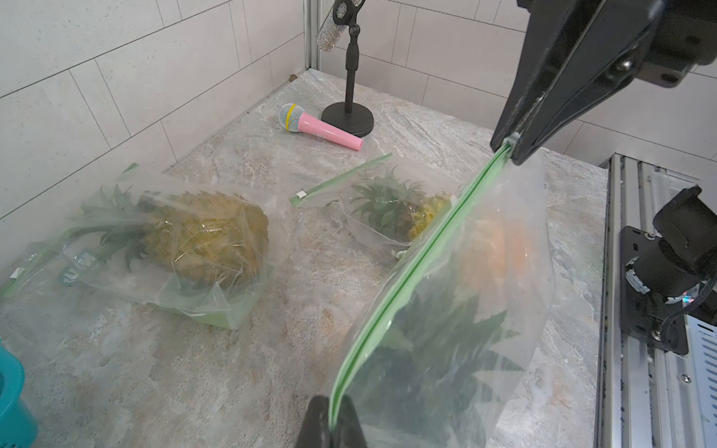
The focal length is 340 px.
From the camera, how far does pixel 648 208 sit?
0.613m

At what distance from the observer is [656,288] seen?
481 mm

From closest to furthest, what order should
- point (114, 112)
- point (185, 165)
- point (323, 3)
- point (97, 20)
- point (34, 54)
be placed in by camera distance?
1. point (34, 54)
2. point (97, 20)
3. point (114, 112)
4. point (185, 165)
5. point (323, 3)

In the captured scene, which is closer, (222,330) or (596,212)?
(222,330)

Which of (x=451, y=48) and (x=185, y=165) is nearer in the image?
(x=185, y=165)

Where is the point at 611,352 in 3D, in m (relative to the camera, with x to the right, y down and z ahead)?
(0.315, 0.150, 0.445)

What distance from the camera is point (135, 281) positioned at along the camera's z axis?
16.57 inches

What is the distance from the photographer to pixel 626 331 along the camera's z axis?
0.461 meters

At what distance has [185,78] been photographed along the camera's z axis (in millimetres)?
556

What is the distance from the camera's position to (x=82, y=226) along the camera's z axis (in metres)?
0.436

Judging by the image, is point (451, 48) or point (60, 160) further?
point (451, 48)

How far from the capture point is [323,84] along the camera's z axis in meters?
0.799

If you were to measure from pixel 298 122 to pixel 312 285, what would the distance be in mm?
334

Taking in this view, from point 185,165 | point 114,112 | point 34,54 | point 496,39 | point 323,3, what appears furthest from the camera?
point 323,3

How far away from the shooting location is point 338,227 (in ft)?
1.720

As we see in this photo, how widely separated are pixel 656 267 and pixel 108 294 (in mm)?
720

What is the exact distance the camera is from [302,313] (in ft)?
1.411

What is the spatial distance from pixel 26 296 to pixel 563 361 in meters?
0.674

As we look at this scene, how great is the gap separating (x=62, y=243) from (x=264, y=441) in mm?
371

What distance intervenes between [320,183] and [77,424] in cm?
42.4

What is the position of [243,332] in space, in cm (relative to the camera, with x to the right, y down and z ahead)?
(-14.3, 12.5, 40.4)

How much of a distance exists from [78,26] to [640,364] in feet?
2.642

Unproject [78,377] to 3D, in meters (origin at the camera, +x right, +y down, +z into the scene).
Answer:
(-0.310, 0.158, 0.350)
